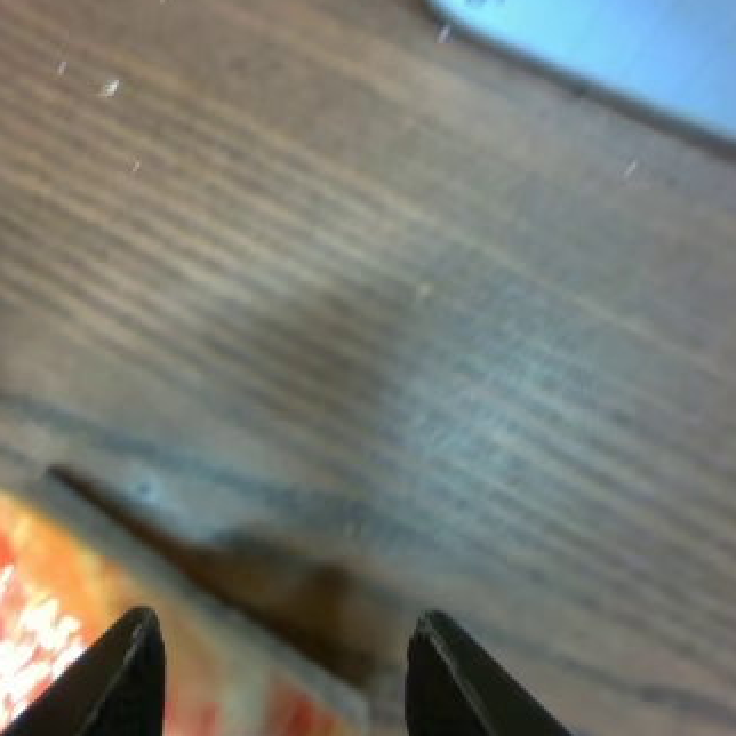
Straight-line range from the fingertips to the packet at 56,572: 4.0 cm.
